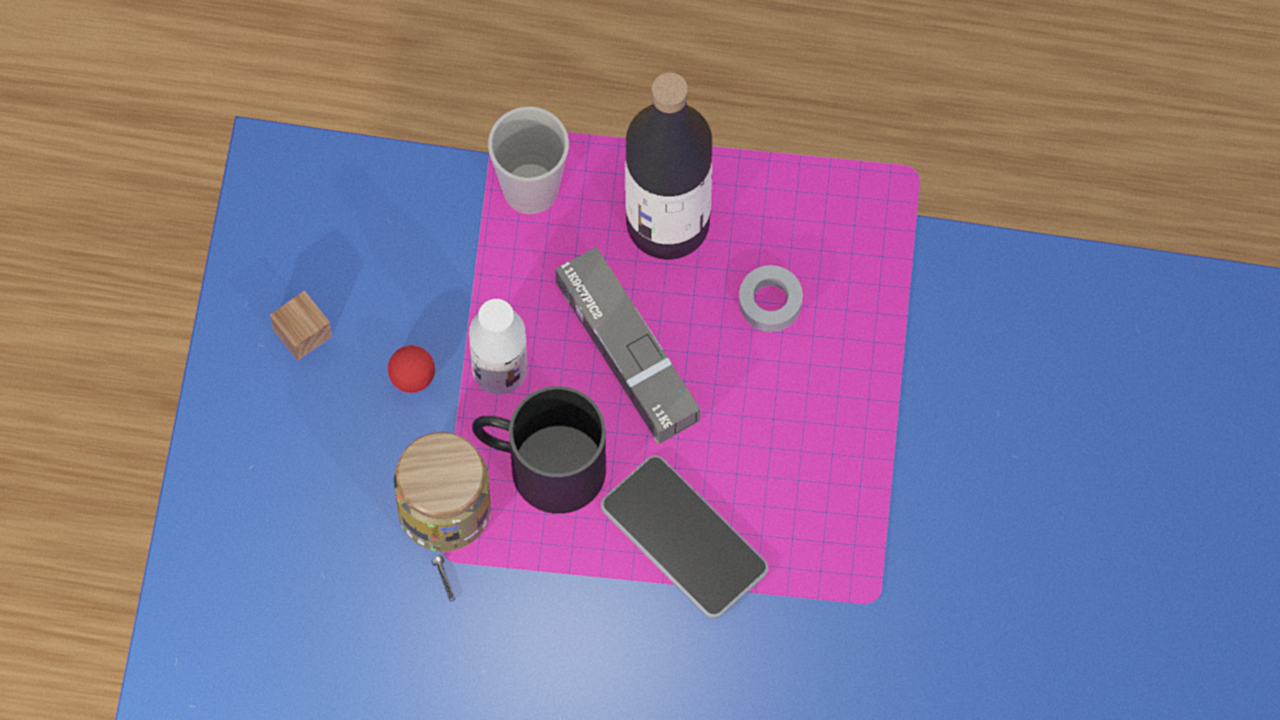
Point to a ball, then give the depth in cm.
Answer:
(411, 369), 472.4 cm

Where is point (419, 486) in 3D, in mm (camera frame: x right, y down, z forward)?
(-191, 110, 4622)

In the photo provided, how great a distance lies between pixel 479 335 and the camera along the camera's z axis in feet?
15.29

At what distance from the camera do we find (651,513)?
15.451 feet

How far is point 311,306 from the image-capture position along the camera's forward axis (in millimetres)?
4748

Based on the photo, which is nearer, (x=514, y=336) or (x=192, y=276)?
(x=514, y=336)

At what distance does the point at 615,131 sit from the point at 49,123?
592 mm

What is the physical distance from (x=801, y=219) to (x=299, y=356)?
0.47 meters

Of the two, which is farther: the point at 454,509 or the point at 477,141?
the point at 477,141

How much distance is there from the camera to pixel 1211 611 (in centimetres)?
468.9

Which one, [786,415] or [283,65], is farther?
[283,65]

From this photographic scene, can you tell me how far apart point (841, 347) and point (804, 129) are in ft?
2.73

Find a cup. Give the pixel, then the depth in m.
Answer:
(529, 157), 4.818 m

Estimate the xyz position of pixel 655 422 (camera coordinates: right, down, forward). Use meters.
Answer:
(0.014, 0.055, 4.710)

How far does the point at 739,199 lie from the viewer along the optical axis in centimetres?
482.2

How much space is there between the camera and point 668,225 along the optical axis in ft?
15.50

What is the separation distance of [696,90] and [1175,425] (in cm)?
99.8

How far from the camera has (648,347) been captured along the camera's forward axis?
186.41 inches

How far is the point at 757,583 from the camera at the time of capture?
184.78 inches
